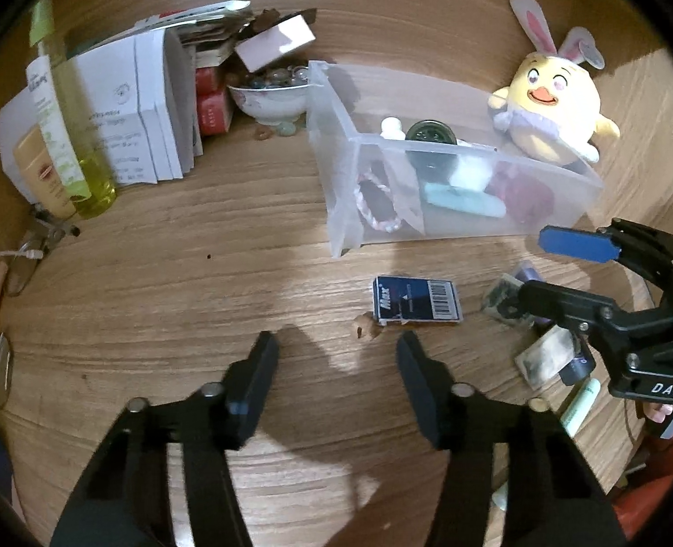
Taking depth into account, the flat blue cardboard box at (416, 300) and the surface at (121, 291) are 0.180 meters apart.
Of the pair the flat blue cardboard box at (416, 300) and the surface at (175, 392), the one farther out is the flat blue cardboard box at (416, 300).
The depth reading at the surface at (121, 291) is 0.132 meters.
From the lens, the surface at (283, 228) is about 0.171 meters away.
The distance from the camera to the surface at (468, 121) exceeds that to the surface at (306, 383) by 0.133 meters.
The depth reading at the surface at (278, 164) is 0.212 meters.
